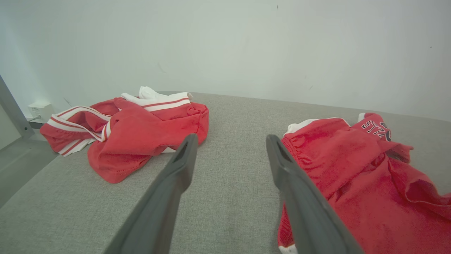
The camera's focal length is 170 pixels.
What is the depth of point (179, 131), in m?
0.274
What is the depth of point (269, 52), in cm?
58.7
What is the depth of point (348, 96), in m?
0.648
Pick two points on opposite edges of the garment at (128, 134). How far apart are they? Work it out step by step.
Physical span: about 25.7 cm
Edges: (61, 154), (208, 111)
Apparent span = sqrt((208 - 61)^2 + (154 - 111)^2) = 153 px
